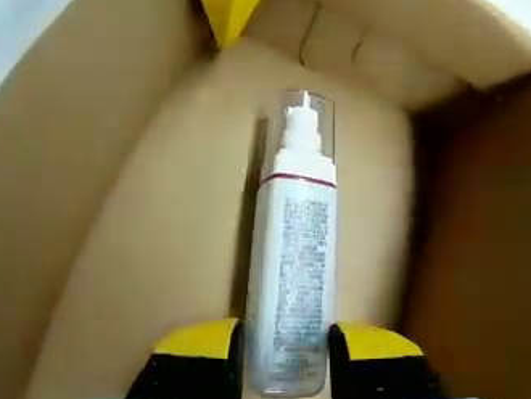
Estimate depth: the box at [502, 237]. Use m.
0.111 metres
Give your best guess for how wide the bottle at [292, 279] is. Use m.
0.030 metres
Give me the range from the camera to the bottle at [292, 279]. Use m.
0.112 metres
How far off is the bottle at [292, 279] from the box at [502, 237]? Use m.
0.085 metres
